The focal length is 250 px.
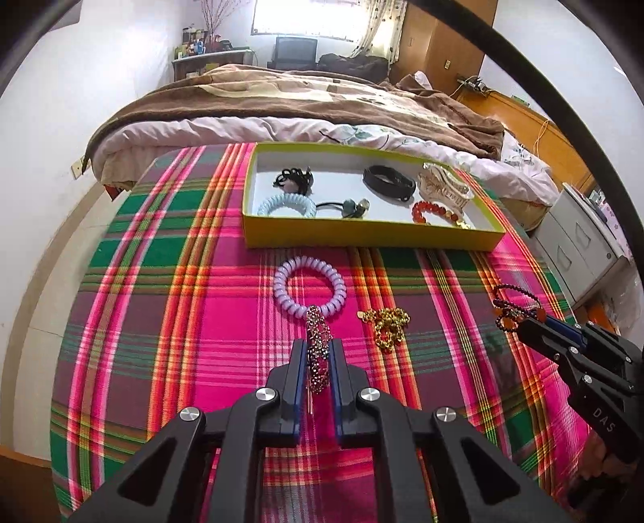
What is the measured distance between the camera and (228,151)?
30.8cm

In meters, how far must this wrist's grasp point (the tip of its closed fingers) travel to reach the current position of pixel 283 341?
0.034

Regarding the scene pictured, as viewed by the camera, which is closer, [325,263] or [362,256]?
[325,263]

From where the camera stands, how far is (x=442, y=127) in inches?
33.69

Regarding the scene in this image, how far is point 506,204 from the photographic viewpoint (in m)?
0.733

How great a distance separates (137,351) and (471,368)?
0.806 ft

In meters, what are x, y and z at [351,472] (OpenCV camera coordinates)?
(0.018, 0.109, 0.109)

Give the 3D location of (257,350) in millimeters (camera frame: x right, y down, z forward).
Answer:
(-39, 44, 149)

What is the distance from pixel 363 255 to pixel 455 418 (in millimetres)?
166

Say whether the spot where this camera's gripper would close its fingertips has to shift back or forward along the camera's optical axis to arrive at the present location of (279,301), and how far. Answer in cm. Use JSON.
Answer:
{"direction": "forward", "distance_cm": 3.6}

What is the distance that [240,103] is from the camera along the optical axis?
2.025 feet

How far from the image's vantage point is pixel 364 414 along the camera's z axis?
0.072 metres

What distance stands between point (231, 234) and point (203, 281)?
0.177 ft

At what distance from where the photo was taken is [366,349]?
0.524ft

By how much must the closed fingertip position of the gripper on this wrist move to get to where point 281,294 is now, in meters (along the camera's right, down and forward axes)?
(-0.025, -0.026, 0.038)

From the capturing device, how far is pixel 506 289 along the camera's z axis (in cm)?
21.7

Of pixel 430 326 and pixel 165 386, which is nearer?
pixel 165 386

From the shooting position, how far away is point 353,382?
88 millimetres

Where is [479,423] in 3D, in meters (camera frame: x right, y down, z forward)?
(0.117, 0.103, 0.130)

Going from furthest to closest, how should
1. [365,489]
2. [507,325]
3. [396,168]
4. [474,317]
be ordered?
[396,168], [474,317], [507,325], [365,489]

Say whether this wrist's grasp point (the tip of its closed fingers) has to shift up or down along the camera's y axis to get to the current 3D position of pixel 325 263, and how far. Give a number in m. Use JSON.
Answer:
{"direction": "up", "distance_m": 0.049}

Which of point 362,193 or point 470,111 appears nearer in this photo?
point 362,193

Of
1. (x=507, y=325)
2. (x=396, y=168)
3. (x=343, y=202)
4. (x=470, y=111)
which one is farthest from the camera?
(x=470, y=111)

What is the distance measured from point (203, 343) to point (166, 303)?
0.045 metres

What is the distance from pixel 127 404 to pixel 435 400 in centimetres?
20.4

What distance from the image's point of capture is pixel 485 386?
14.9 cm

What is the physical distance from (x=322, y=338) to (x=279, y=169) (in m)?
0.227
